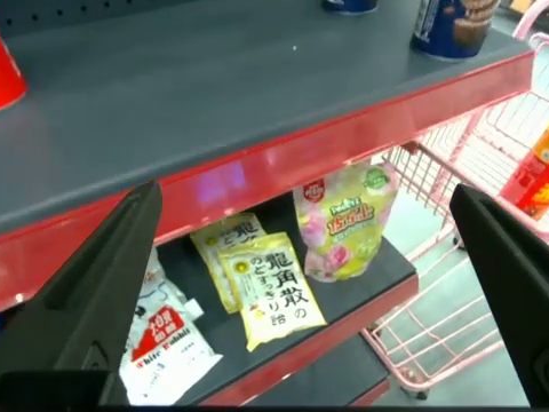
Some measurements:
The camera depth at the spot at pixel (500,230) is 103 millimeters.
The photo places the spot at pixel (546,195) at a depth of 523 millimeters.
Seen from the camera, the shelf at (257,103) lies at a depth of 305 millimeters.
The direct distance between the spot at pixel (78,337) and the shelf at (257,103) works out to 255 millimeters.
